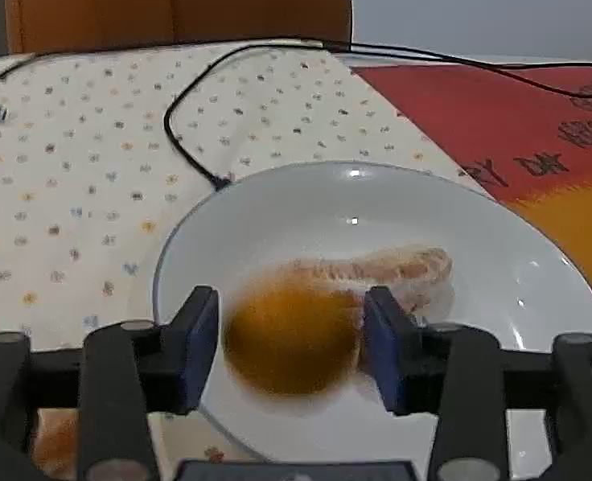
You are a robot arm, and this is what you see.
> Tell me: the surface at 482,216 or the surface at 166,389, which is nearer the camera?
The surface at 166,389
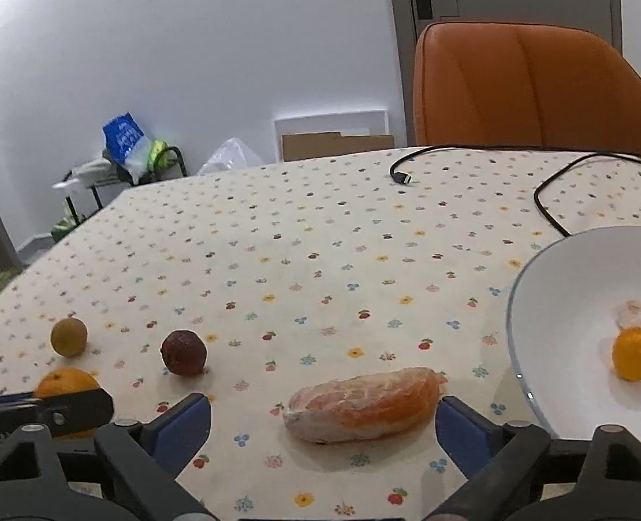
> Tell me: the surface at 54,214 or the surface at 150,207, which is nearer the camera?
The surface at 150,207
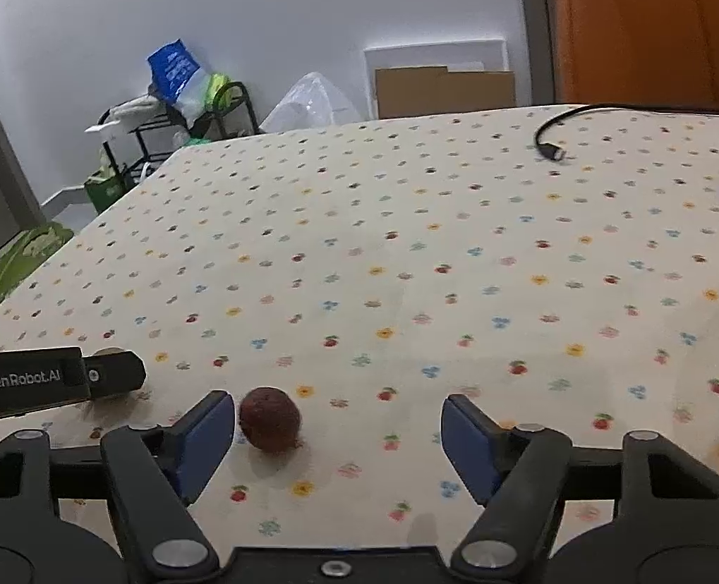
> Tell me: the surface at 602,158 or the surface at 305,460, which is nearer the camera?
The surface at 305,460
